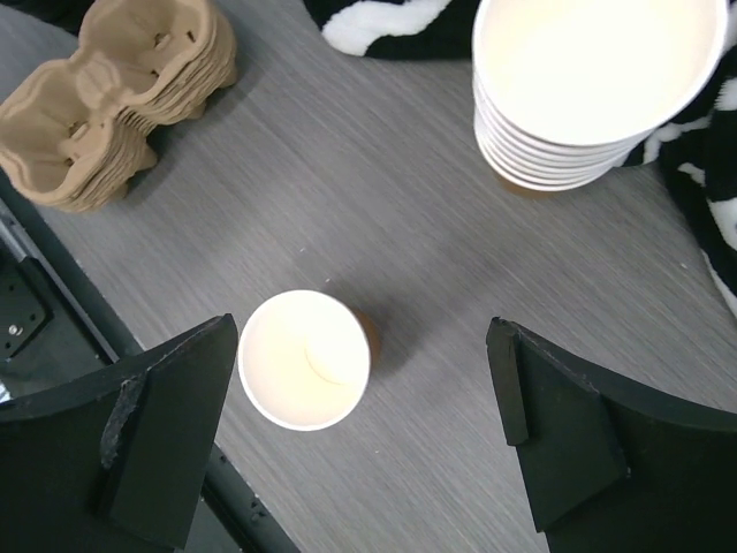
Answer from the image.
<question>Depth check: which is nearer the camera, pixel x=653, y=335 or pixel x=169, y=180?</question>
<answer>pixel x=653, y=335</answer>
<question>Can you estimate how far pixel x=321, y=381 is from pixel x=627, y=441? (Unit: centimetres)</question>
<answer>roughly 28.6 cm</answer>
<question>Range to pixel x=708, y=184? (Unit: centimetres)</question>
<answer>roughly 24.2 cm</answer>
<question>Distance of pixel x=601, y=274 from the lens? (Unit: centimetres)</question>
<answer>roughly 33.1 cm</answer>
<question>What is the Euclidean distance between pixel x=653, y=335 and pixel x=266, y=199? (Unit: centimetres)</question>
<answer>roughly 32.2 cm</answer>
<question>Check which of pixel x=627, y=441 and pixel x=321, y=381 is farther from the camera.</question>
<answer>pixel x=321, y=381</answer>
